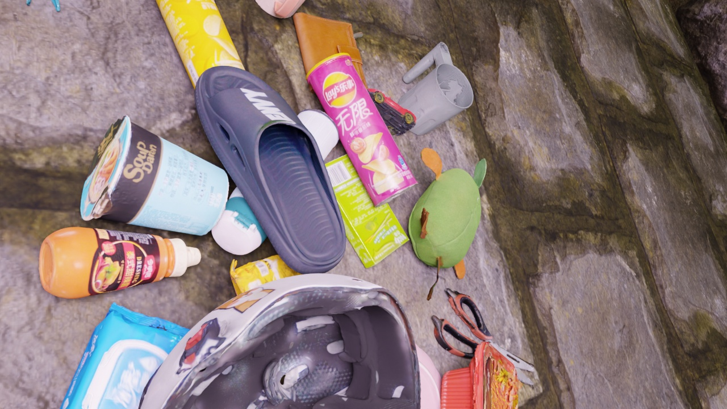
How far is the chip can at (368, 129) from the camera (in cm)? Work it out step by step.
Edges: (324, 58), (398, 195)
Real size parallel to the image plane ≈ 21.8 cm
Size in pixels = √((398 − 324)² + (195 − 58)²) = 156 px
Focal length ≈ 520 px
Depth = focal length × real size / size in pixels = 520 × 21.8 / 156 = 72.7 cm
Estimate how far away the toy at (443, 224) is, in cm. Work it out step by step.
Edges: (452, 168), (428, 300)
Real size parallel to the image plane ≈ 20.2 cm
Size in pixels = √((452 − 428)² + (300 − 168)²) = 134 px
Depth = focal length × real size / size in pixels = 520 × 20.2 / 134 = 78.4 cm
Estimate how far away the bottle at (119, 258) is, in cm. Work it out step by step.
Edges: (38, 262), (199, 262)
Real size parallel to the image plane ≈ 16.1 cm
Size in pixels = 199 − 38 = 161 px
Depth = focal length × real size / size in pixels = 520 × 16.1 / 161 = 52.0 cm
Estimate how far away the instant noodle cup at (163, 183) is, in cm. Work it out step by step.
Edges: (94, 154), (216, 222)
Real size parallel to the image plane ≈ 14.7 cm
Size in pixels = √((216 − 94)² + (222 − 154)²) = 140 px
Depth = focal length × real size / size in pixels = 520 × 14.7 / 140 = 54.6 cm
